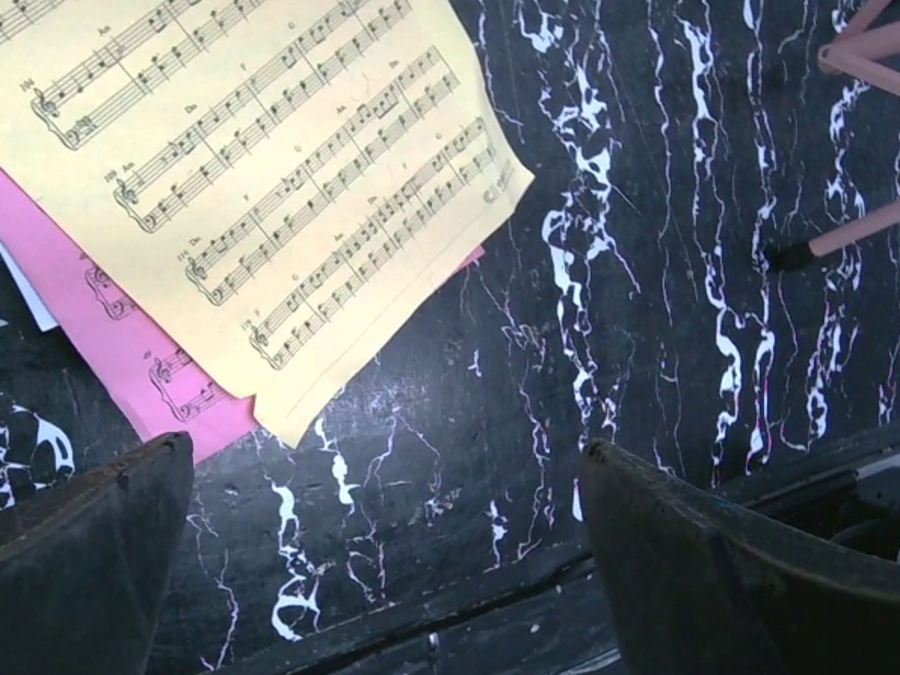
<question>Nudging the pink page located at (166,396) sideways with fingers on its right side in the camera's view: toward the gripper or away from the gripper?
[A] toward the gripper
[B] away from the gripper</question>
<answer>B</answer>
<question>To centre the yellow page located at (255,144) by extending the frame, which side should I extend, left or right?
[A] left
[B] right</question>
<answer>A</answer>
